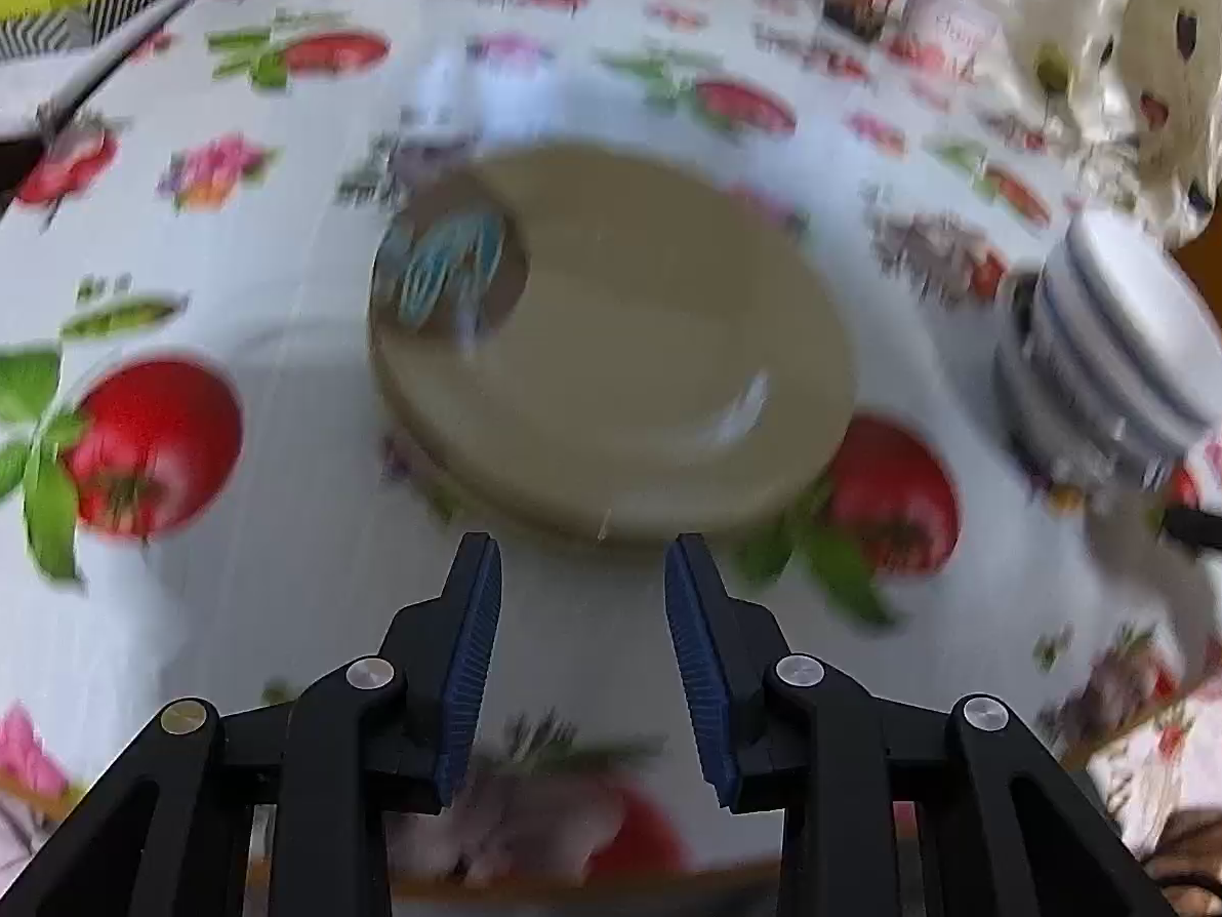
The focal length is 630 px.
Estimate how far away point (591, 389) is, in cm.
17.4
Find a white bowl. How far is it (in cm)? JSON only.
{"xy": [1062, 318], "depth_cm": 18.4}
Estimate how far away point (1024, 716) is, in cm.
15.6
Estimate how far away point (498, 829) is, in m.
0.124
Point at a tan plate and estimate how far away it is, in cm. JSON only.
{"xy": [623, 359], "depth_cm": 18.3}
